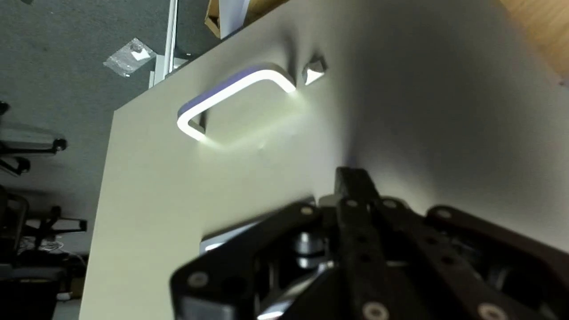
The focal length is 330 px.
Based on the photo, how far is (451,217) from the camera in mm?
117

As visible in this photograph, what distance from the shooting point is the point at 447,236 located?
113 mm

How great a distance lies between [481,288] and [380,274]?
0.88 inches

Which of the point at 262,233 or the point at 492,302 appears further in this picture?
the point at 262,233

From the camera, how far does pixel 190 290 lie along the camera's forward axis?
3.25 inches

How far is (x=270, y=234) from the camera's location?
0.106 m

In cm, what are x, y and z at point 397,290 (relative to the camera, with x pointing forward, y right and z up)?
(8.5, 2.9, -3.4)

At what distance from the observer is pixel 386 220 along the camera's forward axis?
0.116m

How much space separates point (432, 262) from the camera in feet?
0.285

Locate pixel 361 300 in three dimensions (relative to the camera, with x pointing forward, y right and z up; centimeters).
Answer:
(7.1, 1.6, -3.0)

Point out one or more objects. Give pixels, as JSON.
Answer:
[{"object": "handle", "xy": [226, 93]}]

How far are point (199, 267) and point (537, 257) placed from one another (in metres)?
0.099

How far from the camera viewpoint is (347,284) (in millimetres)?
79

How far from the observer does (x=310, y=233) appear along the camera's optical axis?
0.118 meters

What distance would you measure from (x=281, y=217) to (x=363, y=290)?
0.049m
